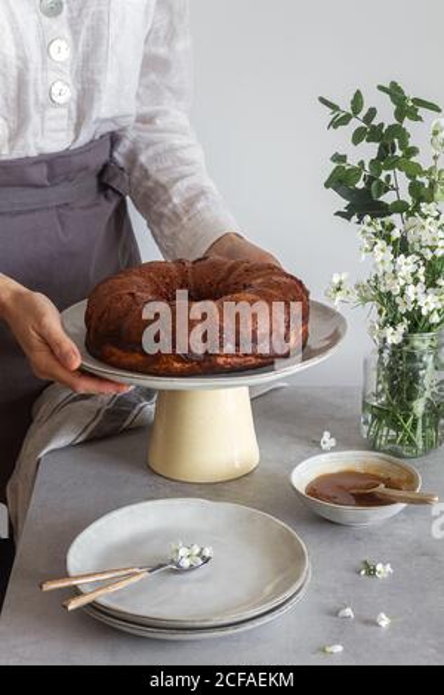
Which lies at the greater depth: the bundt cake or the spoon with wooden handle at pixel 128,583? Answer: the bundt cake
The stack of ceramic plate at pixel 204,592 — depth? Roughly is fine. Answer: 1.7 metres
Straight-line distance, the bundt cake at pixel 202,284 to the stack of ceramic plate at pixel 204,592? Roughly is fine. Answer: 0.4 metres
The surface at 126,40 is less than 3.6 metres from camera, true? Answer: yes
